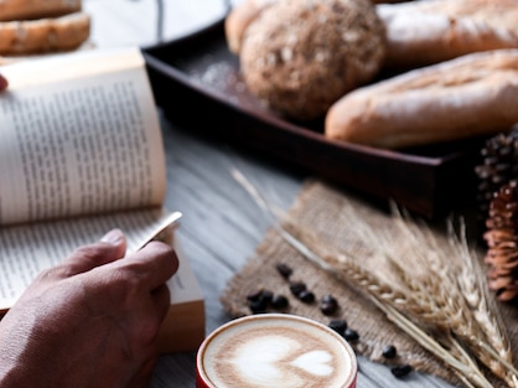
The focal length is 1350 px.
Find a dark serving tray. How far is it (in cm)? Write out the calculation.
Pixel: (257, 129)
Opposite edges: (145, 60), (470, 201)
Apparent size = sqrt((470 - 145)^2 + (201 - 60)^2) = 354 px
Physical size: about 26.1 cm
Distance = focal length * physical size / apparent size = 1350 * 26.1 / 354 = 99.5 cm
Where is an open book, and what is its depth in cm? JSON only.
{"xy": [13, 201], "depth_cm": 86.3}
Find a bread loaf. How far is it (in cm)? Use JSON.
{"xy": [451, 99], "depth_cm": 93.8}
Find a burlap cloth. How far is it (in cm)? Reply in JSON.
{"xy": [362, 311], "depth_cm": 85.8}
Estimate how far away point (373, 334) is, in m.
0.84
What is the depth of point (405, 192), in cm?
93.5
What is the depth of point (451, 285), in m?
0.84
